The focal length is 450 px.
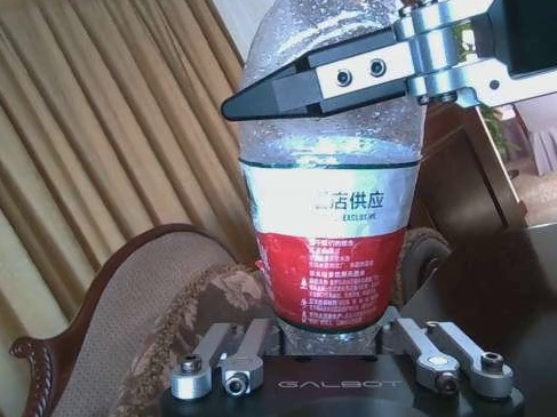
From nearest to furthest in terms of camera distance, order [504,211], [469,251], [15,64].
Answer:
[469,251] → [15,64] → [504,211]

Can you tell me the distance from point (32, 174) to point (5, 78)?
1.511 feet

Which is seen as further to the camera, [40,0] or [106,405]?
[40,0]

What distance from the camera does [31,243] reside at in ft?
6.502

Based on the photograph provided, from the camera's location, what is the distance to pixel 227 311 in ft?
4.947

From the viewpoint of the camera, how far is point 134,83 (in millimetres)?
2484

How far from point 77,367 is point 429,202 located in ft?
5.396

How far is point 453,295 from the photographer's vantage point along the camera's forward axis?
673 mm

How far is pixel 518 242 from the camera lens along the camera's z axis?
0.728 m

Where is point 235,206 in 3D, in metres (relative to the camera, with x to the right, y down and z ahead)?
(-0.256, -0.013, 2.695)

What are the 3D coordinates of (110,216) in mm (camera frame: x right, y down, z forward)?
(-819, 40, 2241)

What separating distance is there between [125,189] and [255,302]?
1.106 metres

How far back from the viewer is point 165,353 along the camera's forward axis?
4.562 feet

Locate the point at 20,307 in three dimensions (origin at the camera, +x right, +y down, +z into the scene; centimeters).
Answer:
(-105.4, 40.7, 188.1)

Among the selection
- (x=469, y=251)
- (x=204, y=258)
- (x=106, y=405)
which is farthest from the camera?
(x=204, y=258)

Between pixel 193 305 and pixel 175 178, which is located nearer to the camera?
pixel 193 305

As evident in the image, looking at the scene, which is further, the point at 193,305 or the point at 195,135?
the point at 195,135

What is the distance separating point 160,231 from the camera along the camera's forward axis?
1.768 meters

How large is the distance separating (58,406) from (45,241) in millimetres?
851

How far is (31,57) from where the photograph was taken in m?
2.189

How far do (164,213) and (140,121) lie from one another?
1.677 feet

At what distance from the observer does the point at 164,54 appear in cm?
264.7

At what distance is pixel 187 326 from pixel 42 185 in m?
1.108
